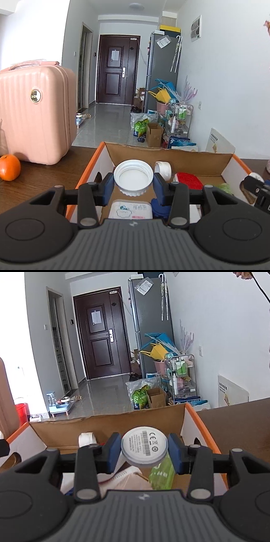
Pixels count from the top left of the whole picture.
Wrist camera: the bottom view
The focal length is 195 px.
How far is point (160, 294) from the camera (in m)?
2.575
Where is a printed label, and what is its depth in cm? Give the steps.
Location: (144, 447)
Endpoints: (128, 446), (158, 441)
Span in the image = √((158 - 128)² + (446 - 441)²) = 30 px
Real span ≈ 2.0 cm
Depth = focal length × real span / span in the image = 195 × 2.0 / 30 = 13.0 cm
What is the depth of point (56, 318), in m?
3.320
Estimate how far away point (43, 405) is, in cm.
249.9
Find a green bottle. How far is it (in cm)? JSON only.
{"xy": [161, 473], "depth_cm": 22.8}
